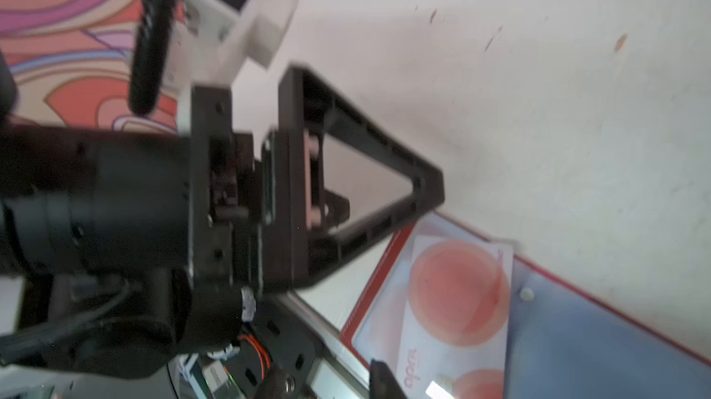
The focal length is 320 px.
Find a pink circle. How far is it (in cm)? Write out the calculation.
Position in the image: (459, 290)
Edges: (409, 289), (508, 298)
Size in pixels = sqrt((508 - 409)^2 + (298 - 289)^2) = 99 px
Real size: about 5.3 cm
Depth = focal length * real size / size in pixels = 320 * 5.3 / 99 = 17.1 cm
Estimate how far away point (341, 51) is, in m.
0.307
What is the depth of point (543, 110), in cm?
18.6
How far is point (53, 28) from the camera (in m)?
0.382
